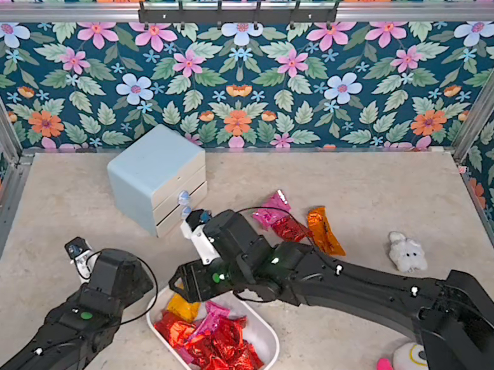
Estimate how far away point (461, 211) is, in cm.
111.5
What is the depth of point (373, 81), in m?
1.10
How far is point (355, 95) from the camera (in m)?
1.14
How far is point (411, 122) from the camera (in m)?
1.20
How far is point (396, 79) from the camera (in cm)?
110.0
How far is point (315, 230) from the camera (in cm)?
105.9
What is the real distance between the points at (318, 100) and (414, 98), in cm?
23.3
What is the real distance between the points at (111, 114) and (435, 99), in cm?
80.2
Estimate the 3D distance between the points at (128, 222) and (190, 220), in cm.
33.2
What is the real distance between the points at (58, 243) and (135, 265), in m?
0.42
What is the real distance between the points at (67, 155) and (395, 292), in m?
0.94
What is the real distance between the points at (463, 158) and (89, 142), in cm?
100.6
